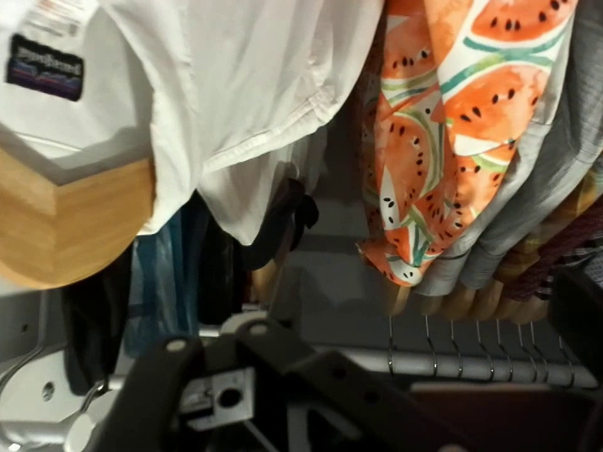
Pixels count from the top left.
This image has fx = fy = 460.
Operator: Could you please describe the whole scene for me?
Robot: The image appears upside down and shows clothes on wooden hangers along a metal rail. A white garment with a dark label hangs on one side, and a watermelon-print garment hangs near several grey and darker ones. Dark mechanical parts, likely belonging to the gripper, fill the bottom of the view.
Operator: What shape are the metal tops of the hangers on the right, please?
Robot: They are thin and curved like hooks.
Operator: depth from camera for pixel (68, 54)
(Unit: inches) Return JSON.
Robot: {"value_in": 8.8}
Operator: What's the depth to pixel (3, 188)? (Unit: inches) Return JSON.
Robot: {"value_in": 8.3}
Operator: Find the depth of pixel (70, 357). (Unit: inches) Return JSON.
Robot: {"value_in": 10.9}
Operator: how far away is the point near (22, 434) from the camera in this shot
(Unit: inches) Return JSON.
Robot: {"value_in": 9.8}
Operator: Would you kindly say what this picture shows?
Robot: It shows an upside-down view of various garments hanging from a rail on wooden hangers, with part of a dark gripper in front.
